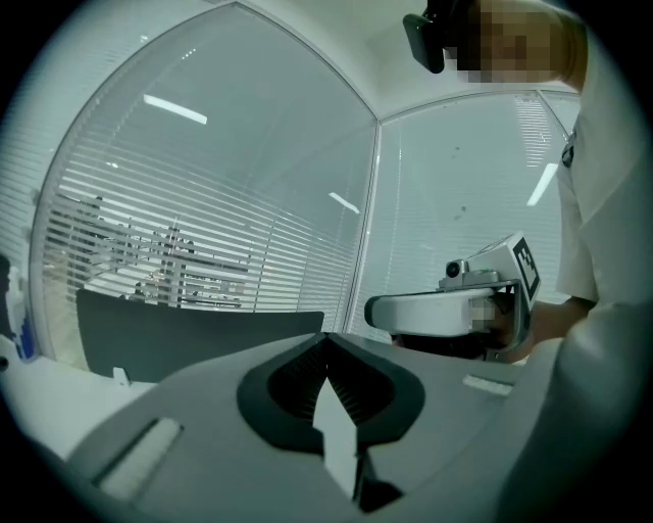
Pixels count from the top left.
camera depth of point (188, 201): 31 centimeters
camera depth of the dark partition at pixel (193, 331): 31 centimeters
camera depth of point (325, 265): 70 centimeters
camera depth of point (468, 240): 51 centimeters
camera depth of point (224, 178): 37 centimeters
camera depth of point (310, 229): 62 centimeters
